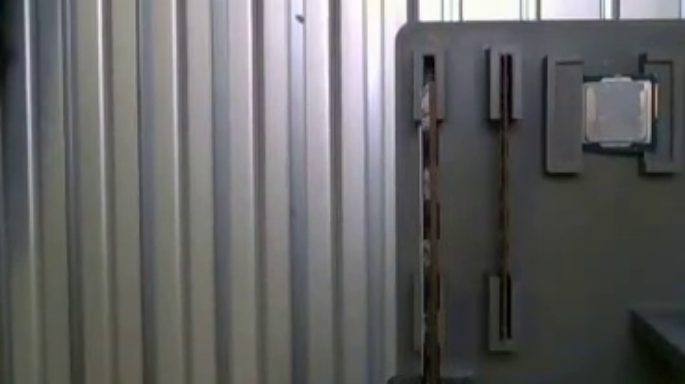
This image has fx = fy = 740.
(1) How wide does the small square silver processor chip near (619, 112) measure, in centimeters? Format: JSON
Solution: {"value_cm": 3.3}
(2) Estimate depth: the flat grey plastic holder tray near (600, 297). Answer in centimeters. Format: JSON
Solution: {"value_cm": 36.3}
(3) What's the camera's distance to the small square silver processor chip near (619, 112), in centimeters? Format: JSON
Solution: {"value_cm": 35.2}
